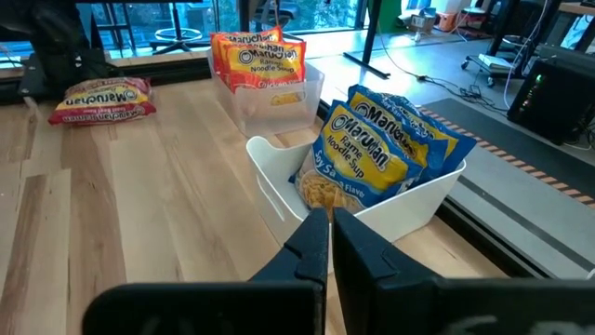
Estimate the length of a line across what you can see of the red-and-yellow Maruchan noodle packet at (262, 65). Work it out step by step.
Real size ≈ 11.5 cm
Opposite edges: (229, 68), (304, 63)
Apparent size = √((304 − 229)² + (68 − 63)²) = 75 px
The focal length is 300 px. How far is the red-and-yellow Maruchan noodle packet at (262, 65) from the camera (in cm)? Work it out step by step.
Depth = focal length × real size / apparent size = 300 × 11.5 / 75 = 46.0 cm
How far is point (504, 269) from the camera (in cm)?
29.6
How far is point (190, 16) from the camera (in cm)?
329.6
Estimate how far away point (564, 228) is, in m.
1.527
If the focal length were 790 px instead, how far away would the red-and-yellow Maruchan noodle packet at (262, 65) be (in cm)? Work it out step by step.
Depth = focal length × real size / apparent size = 790 × 11.5 / 75 = 121.1 cm
